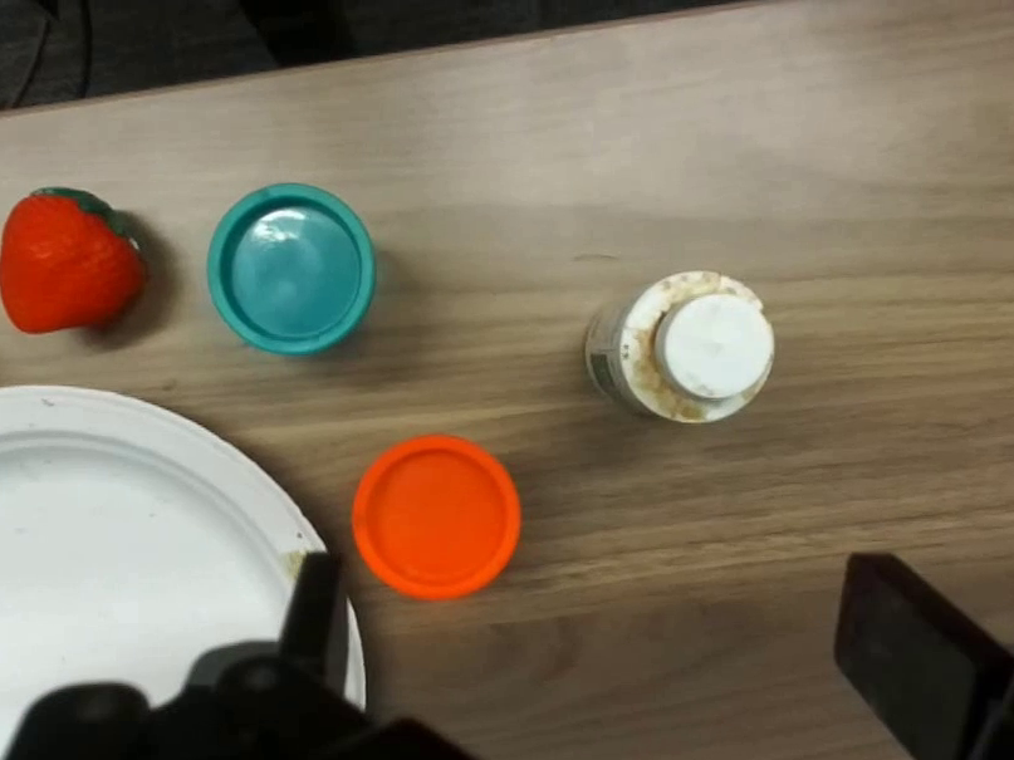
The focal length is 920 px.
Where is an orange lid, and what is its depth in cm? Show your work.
Location: (439, 500)
Edge pixels: (353, 516), (520, 516)
Apparent span = 520 − 353 = 167 px
Physical span ≈ 5.1 cm
Distance = focal length × physical span / apparent span = 920 × 5.1 / 167 = 28.1 cm
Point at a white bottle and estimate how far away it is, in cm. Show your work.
Location: (679, 343)
Edge pixels: (650, 288), (715, 420)
Apparent span = √((715 − 650)² + (420 − 288)²) = 147 px
Physical span ≈ 4.0 cm
Distance = focal length × physical span / apparent span = 920 × 4.0 / 147 = 25.0 cm
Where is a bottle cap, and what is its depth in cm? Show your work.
Location: (288, 253)
Edge pixels: (231, 209), (352, 329)
Apparent span = √((352 − 231)² + (329 − 209)²) = 170 px
Physical span ≈ 5.1 cm
Distance = focal length × physical span / apparent span = 920 × 5.1 / 170 = 27.6 cm
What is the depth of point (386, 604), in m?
0.340
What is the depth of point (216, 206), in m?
0.329
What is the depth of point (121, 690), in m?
0.112
